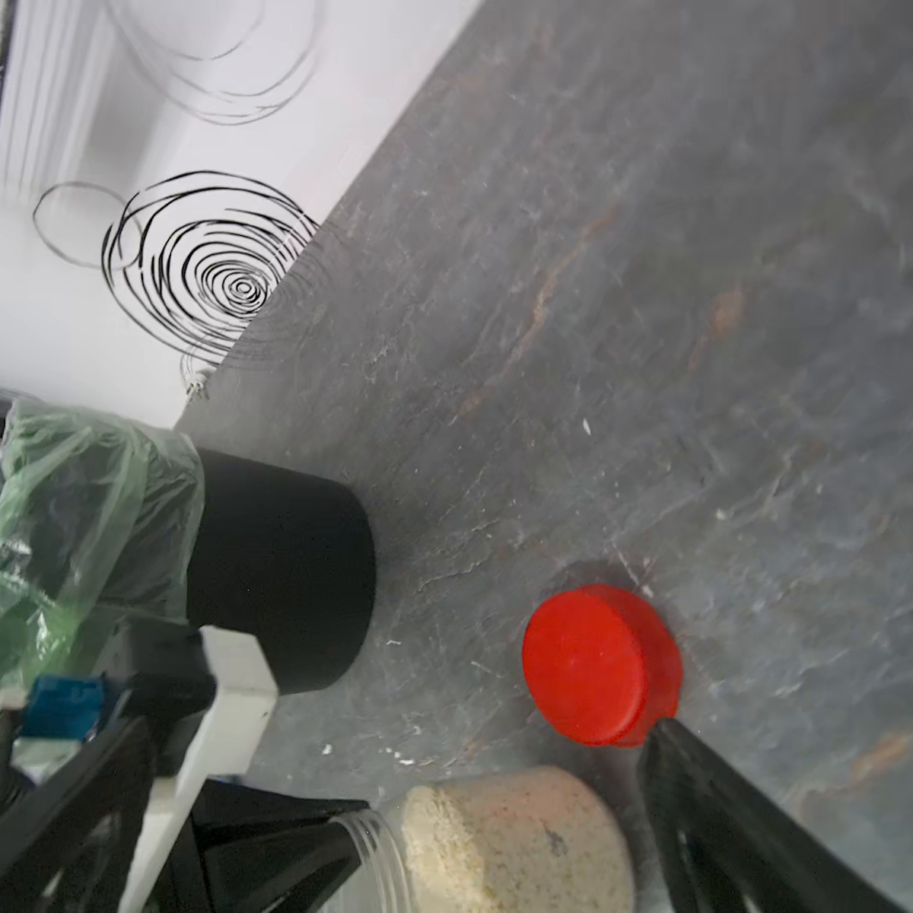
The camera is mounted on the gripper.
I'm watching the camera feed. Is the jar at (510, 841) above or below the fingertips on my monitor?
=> Below
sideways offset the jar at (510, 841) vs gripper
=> 46 millimeters right
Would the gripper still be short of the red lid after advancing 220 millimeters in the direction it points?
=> No
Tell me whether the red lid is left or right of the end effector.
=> Right
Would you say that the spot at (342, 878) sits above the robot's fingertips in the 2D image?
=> No
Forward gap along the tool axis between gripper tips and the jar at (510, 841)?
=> 60 millimeters
